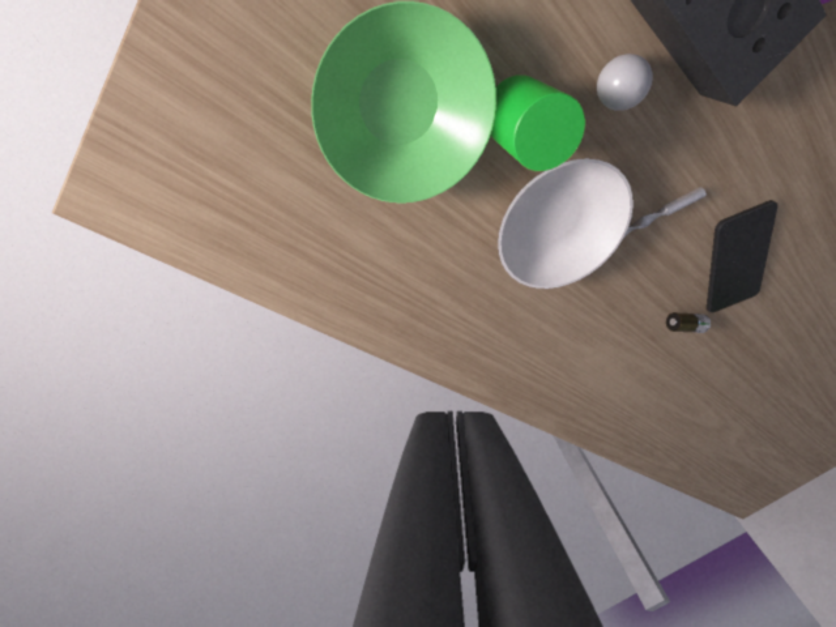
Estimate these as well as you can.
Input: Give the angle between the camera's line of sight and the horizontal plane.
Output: 51 degrees
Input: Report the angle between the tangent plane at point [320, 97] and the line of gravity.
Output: 43 degrees
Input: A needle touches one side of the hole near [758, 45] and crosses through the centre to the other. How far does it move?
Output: 1.1 cm
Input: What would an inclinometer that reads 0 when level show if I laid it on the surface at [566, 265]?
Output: 46 degrees
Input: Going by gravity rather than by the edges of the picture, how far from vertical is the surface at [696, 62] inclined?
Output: 1 degree
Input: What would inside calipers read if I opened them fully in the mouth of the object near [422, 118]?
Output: 14.2 cm
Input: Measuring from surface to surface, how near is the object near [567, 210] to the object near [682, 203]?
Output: 2.5 cm
